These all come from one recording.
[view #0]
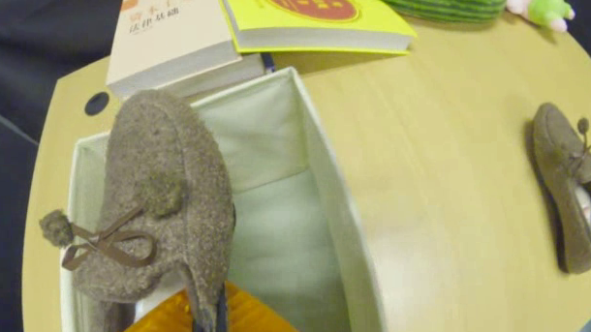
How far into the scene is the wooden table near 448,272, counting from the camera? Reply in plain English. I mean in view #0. The picture puts the wooden table near 448,272 at a depth of 11.5 inches.
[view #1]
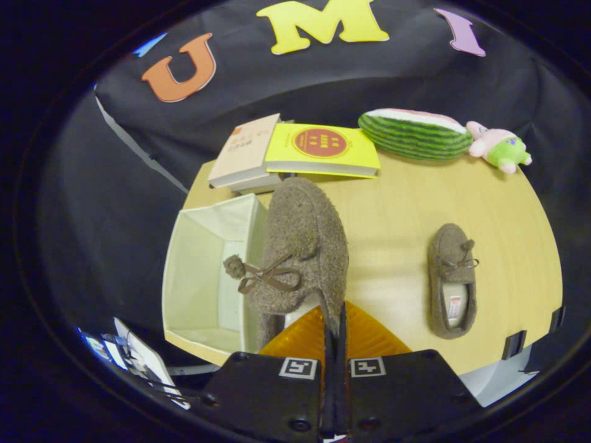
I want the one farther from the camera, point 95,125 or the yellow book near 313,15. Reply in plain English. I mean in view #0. When point 95,125 and the yellow book near 313,15 are compared by camera distance, the farther is point 95,125.
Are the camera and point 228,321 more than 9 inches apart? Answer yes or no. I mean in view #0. no
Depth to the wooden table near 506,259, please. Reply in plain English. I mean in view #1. The camera is separated from the wooden table near 506,259 by 9.3 inches.
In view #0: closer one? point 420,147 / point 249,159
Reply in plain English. Of the two, point 420,147 and point 249,159, the one nearest the camera is point 249,159.
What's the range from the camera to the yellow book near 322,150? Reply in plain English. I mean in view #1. The camera sees the yellow book near 322,150 at a depth of 18.1 inches.
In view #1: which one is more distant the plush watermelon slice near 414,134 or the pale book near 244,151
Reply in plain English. Depth comparison of the plush watermelon slice near 414,134 and the pale book near 244,151: the farther is the pale book.
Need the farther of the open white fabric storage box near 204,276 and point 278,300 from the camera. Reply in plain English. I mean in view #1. Checking the open white fabric storage box near 204,276 against point 278,300, the farther from the camera turns out to be the open white fabric storage box near 204,276.
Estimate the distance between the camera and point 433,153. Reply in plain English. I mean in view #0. Point 433,153 appears at a camera distance of 14.2 inches.
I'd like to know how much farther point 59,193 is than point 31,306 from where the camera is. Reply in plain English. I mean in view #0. Along the optical axis, point 59,193 is offset behind point 31,306 by 3.9 inches.
